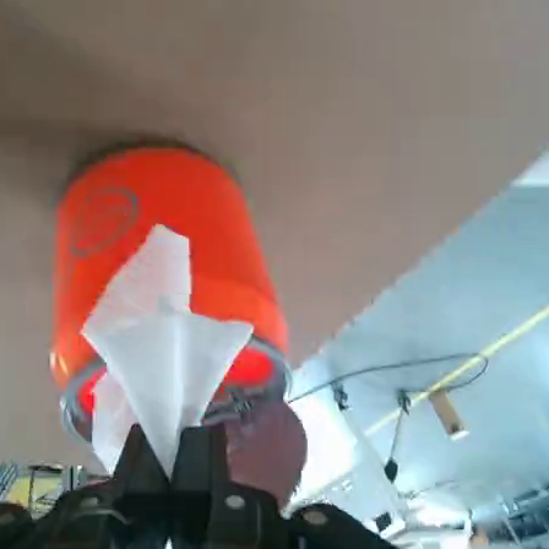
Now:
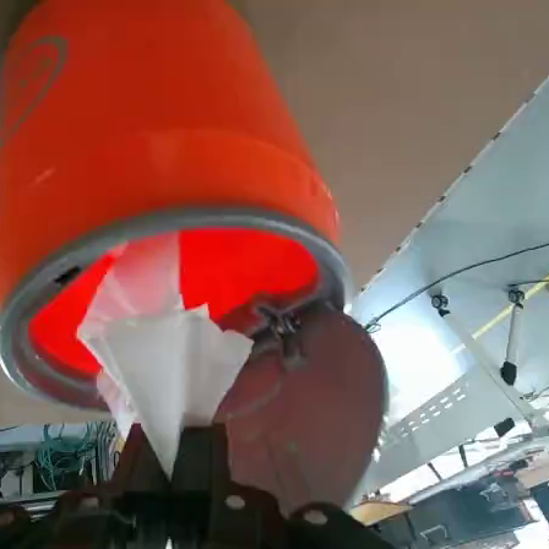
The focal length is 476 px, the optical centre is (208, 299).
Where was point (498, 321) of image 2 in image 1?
[386, 422]
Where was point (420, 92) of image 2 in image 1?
[346, 250]
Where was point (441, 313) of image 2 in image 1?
[341, 407]
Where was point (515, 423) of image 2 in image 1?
[392, 518]
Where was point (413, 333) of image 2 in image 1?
[314, 423]
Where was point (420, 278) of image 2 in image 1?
[327, 373]
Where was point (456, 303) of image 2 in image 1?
[354, 400]
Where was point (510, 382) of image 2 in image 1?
[391, 480]
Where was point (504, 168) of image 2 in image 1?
[404, 291]
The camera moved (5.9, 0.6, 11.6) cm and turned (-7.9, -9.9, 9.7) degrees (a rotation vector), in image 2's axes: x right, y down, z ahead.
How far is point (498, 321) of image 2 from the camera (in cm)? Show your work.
Same point in image 1: (386, 422)
Lens distortion: small
Corrected for the turn = (386, 422) rotated by (7.9, 9.9, -9.7) degrees = (496, 321)
Shift in x = 496 - 498 = -2 px, too small to triangulate
Estimated depth ≈ 256.9 cm
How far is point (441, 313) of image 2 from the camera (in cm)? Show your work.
Same point in image 1: (341, 407)
Lens distortion: small
Corrected for the turn = (341, 407) rotated by (7.9, 9.9, -9.7) degrees = (443, 313)
Shift in x = 443 - 441 = 2 px, too small to triangulate
Estimated depth ≈ 222.7 cm
